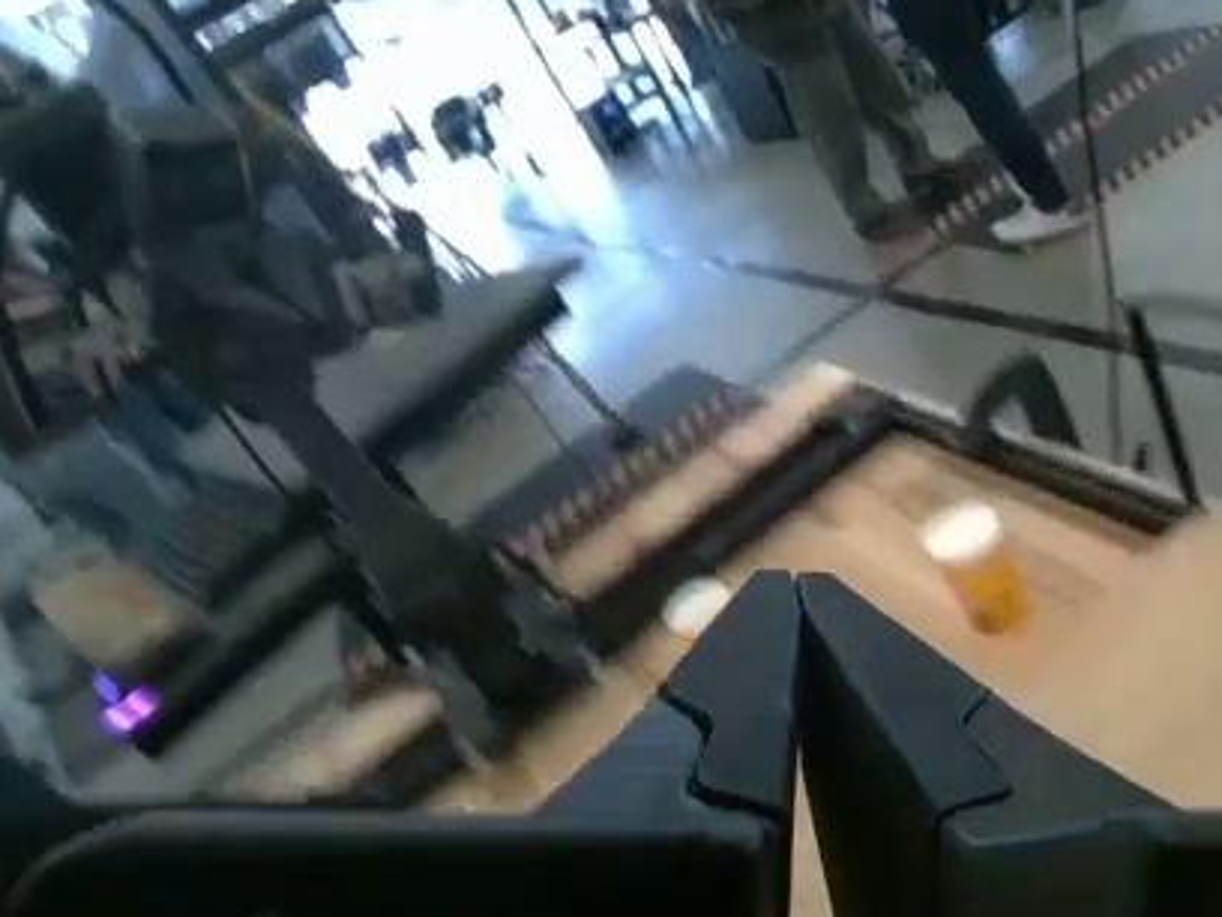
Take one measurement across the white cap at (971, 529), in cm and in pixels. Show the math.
Real size ≈ 4.3 cm
Edge pixels: (930, 550), (997, 517)
Size in pixels = √((997 - 930)² + (550 - 517)²) = 75 px
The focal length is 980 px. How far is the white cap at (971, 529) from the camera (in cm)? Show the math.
Distance from the camera = focal length × real size / size in pixels = 980 × 4.3 / 75 = 56.2 cm
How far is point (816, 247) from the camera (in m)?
3.696
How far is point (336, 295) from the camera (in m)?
0.441
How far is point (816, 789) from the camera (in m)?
0.091
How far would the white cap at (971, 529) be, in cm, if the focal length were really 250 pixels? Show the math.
Distance from the camera = focal length × real size / size in pixels = 250 × 4.3 / 75 = 14.3 cm
